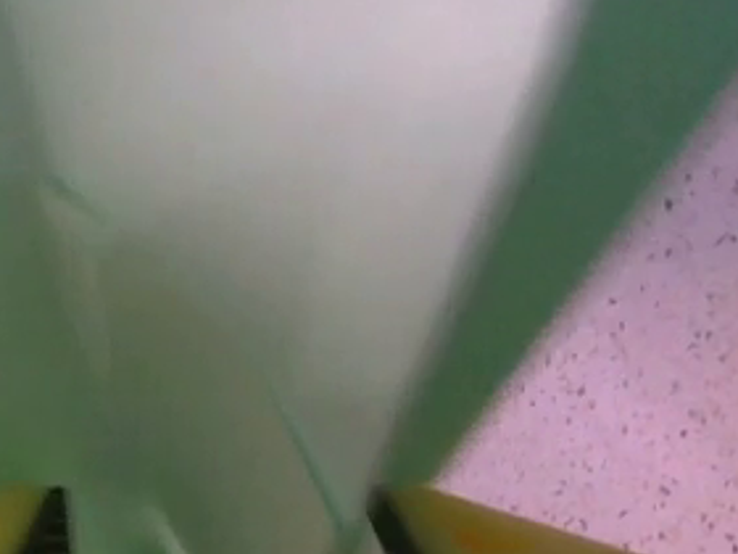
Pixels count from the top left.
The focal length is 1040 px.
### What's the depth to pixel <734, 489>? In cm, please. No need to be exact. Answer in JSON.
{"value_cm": 34}

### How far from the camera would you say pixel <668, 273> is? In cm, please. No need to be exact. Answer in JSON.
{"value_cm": 37}

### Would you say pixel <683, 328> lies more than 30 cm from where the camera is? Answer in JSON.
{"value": true}

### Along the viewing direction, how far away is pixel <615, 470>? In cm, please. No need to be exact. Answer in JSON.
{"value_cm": 38}

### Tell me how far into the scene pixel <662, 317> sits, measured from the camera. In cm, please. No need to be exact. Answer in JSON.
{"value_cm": 37}

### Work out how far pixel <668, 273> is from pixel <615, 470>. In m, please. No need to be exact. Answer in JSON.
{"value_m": 0.07}

